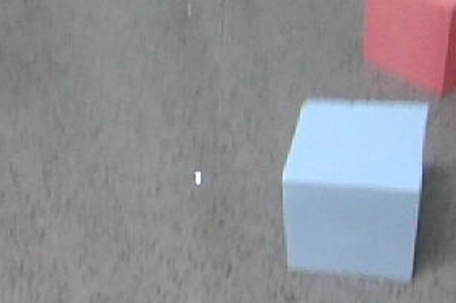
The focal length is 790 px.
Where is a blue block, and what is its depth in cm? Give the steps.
Position in the image: (354, 169)
Endpoints: (343, 273), (359, 102)
Size in the image = √((359 − 343)² + (273 − 102)²) = 172 px
Actual size ≈ 8.3 cm
Depth = focal length × actual size / size in the image = 790 × 8.3 / 172 = 38.1 cm
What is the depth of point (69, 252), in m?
0.426
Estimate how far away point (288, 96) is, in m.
0.489
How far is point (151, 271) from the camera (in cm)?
40.8
